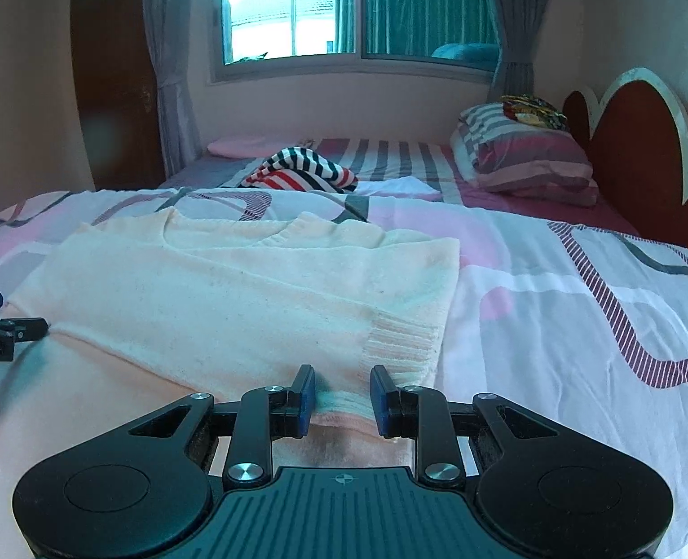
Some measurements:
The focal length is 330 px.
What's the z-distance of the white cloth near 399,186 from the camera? Approximately 101.4 centimeters.
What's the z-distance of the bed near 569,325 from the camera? Approximately 19.7 centimeters.
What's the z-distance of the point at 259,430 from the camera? Approximately 7.1 centimeters.
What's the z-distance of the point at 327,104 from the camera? Approximately 165.0 centimeters.
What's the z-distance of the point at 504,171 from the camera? Approximately 105.9 centimeters.
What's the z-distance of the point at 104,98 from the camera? Approximately 164.4 centimeters.
